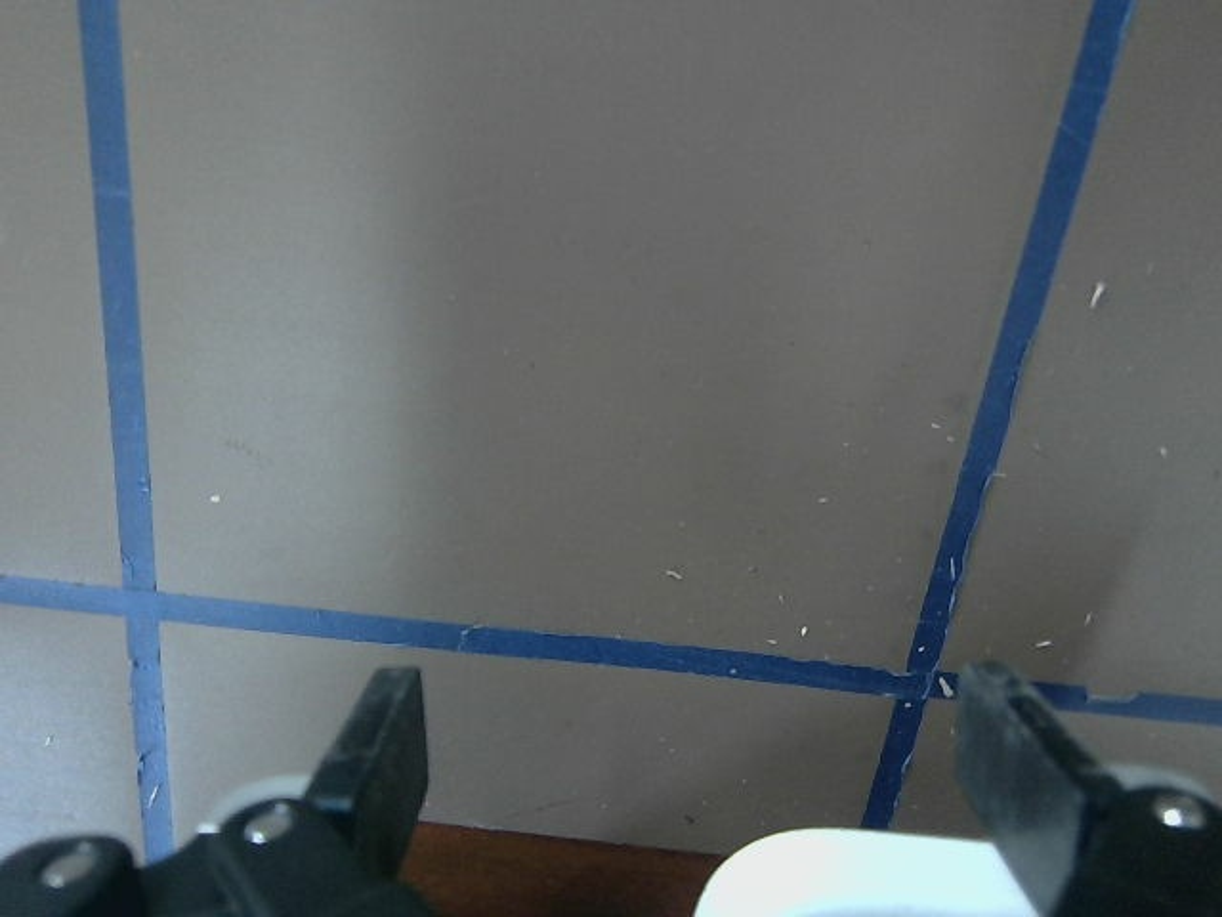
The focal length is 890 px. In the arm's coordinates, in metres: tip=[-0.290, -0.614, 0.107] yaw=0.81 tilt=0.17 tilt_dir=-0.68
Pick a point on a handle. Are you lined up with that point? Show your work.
Handle: pixel (862, 881)
Spot straight below the gripper: (669, 462)
Error right in the picture ≈ 0.024 m
Error up in the picture ≈ -0.015 m
Picture right, in the arm's axes = (cos(yaw), sin(yaw)) = (cos(0.81), sin(0.81)) = (0.689, 0.724)
Picture up, in the arm's axes = (-sin(yaw), cos(yaw)) = (-0.724, 0.689)
Move = error right × picture right + error up × picture up = 0.024 × (0.689, 0.724) + (-0.015) × (-0.724, 0.689) = (0.027, 0.007) m
New position = tip + move = (-0.290, -0.614) + (0.027, 0.007) = (-0.263, -0.607) m
Distance to move = √(0.027² + 0.007²) = 0.028 m
Lined up (within 0.02 m)? 0.028 ≥ 0.02, so no
